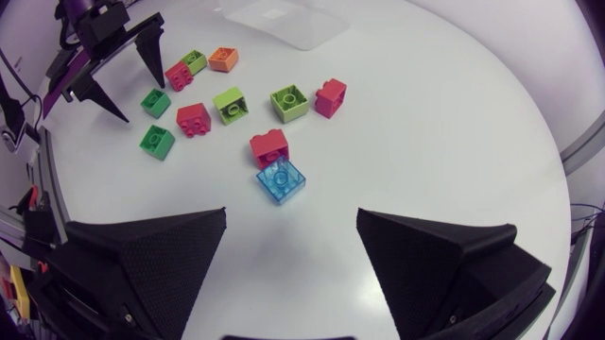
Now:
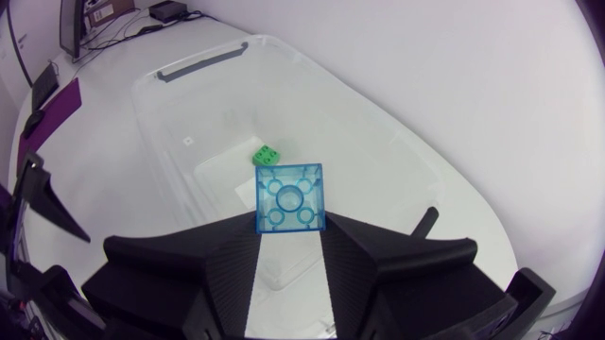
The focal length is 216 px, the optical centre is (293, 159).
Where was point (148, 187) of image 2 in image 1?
[189, 33]
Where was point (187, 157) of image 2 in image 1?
[219, 14]
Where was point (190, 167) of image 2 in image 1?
[223, 16]
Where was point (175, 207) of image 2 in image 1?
[214, 32]
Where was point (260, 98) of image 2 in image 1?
out of view
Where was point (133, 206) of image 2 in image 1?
[176, 45]
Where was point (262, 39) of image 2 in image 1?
out of view
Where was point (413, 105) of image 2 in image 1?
out of view
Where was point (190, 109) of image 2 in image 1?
out of view
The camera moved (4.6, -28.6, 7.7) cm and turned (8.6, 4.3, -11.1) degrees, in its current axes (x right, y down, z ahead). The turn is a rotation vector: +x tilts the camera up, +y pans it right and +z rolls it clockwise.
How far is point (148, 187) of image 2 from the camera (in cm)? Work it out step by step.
Match in image 1: (189, 33)
Lens distortion: too large to triangulate
Depth by eye ~ 28.9 cm
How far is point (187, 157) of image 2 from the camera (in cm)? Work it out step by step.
Match in image 1: (219, 14)
Lens distortion: too large to triangulate
Depth by eye ~ 33.2 cm
